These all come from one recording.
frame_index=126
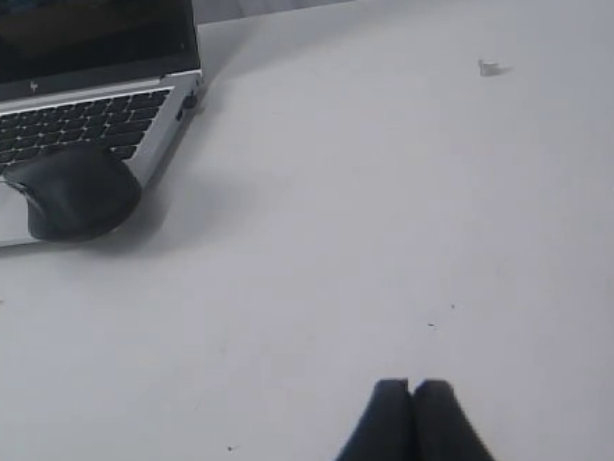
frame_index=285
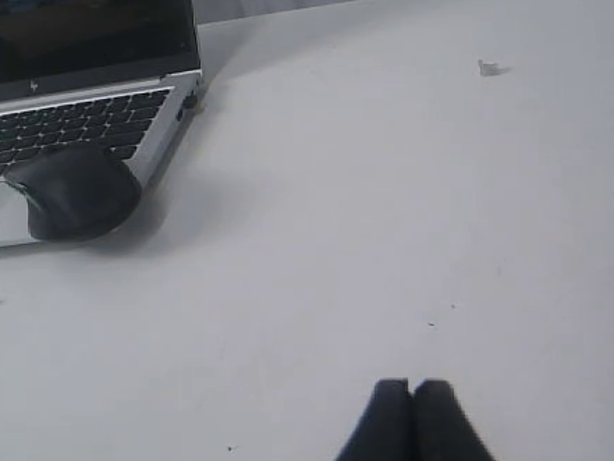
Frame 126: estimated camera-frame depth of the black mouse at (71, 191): 40.2cm
